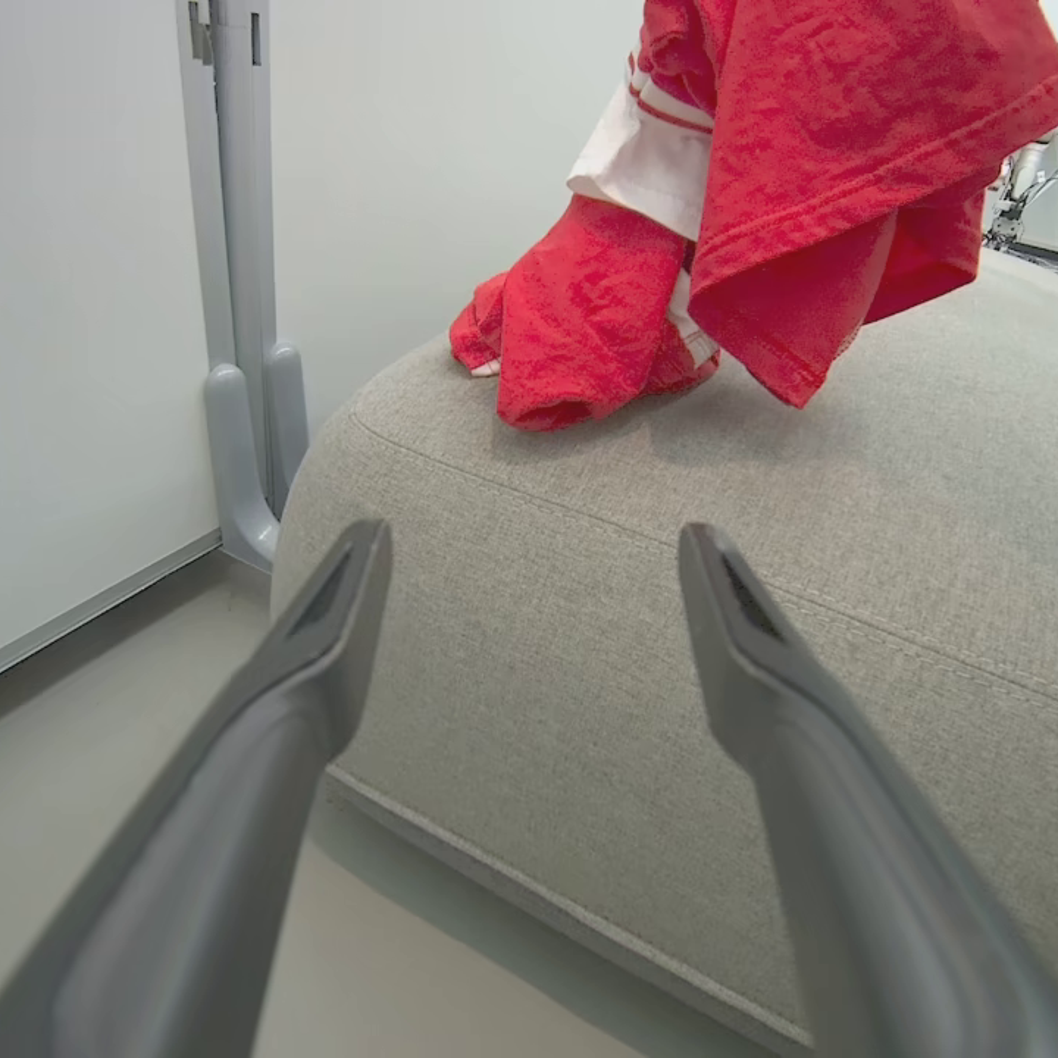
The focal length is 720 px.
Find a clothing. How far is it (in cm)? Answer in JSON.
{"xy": [823, 115], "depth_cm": 25.8}
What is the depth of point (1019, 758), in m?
0.256
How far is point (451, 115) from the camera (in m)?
0.768
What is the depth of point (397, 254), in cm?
77.3
